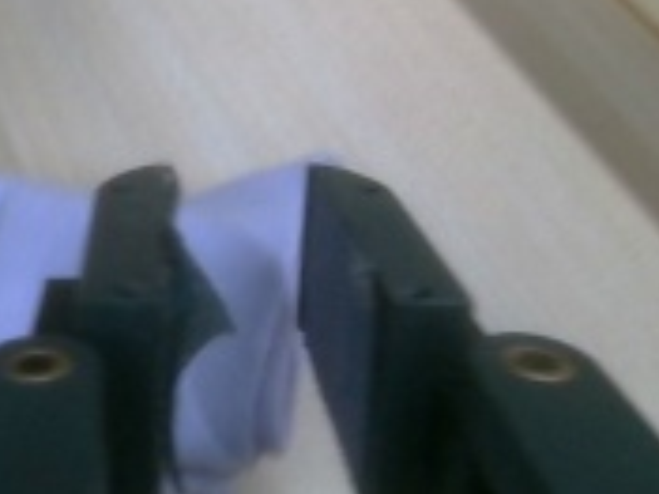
What's the camera depth reading for point (28,58)?
0.174 m
Let me know the depth of point (559,322).
0.165 m
Can you tell how far point (16,65) is from the camera?
0.173 m
From this vantage point, how far off is point (506,205)?
0.173 m
Say which is more distant from the camera: point (355,99) or point (144,424).
point (355,99)
Less than 0.2 m from the camera: is that where point (630,329) is?
yes
dist point (355,99) to point (28,58)?
0.074 m
